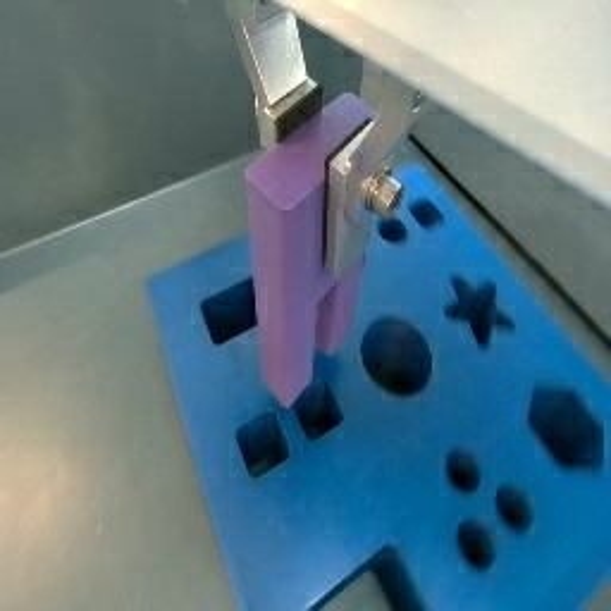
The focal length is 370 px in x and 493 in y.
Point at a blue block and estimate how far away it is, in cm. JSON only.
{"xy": [452, 449], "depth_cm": 20.0}
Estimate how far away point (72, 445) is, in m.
0.239
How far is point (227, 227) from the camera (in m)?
0.339
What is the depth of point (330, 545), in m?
0.174
